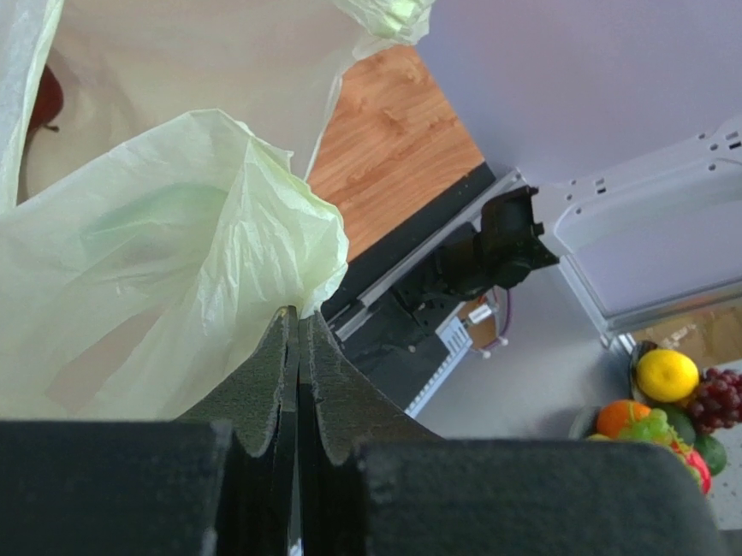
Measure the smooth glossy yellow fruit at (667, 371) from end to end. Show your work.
Real size ~ 7.5 cm
Endpoints: (667, 349), (667, 401)
Size in pixels = 401 - 349 = 52 px
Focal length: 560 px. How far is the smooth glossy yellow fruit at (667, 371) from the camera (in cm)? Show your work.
Depth = focal length * real size / size in pixels = 560 * 7.5 / 52 = 80.8 cm
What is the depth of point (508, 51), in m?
0.813
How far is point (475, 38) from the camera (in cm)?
83.5
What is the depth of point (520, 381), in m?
0.695
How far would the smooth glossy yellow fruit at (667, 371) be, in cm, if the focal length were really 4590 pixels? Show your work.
Depth = focal length * real size / size in pixels = 4590 * 7.5 / 52 = 662.0 cm
